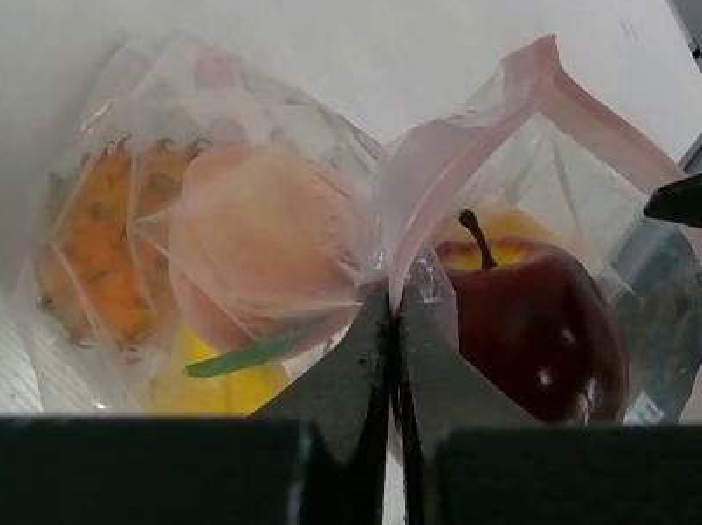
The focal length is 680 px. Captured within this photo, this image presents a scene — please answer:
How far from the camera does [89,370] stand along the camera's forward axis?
0.362 metres

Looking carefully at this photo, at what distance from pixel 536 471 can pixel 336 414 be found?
0.168 ft

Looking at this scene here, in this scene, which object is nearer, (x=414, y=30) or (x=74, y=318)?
(x=74, y=318)

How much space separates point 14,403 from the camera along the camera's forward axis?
1.176 ft

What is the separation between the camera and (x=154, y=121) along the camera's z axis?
14.96 inches

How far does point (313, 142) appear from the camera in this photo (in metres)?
0.418

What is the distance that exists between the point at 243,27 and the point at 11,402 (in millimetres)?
241

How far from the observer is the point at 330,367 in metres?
0.100

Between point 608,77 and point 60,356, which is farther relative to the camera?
point 608,77

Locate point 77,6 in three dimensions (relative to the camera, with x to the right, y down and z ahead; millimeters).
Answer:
(-146, -138, 366)

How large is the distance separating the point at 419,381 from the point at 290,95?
35.0cm

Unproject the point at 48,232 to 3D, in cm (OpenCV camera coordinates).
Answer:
(-15.6, -1.6, 36.2)

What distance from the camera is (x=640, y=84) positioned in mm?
584

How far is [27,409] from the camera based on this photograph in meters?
0.361

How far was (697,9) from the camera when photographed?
65.7cm

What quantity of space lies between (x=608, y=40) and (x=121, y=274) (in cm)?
44.5

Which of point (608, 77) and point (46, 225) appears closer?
point (46, 225)
